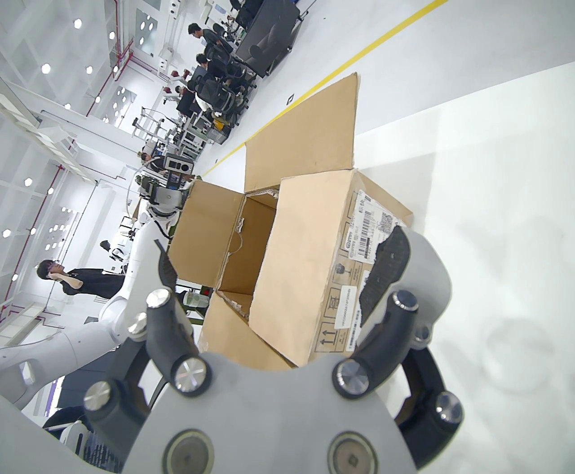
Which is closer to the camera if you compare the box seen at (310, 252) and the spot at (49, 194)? the box seen at (310, 252)
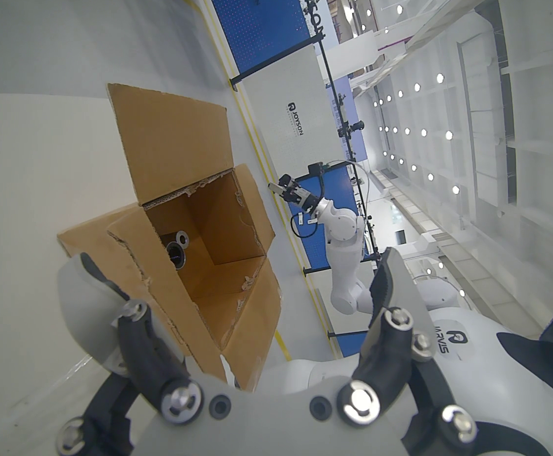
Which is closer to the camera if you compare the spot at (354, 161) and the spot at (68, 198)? the spot at (68, 198)
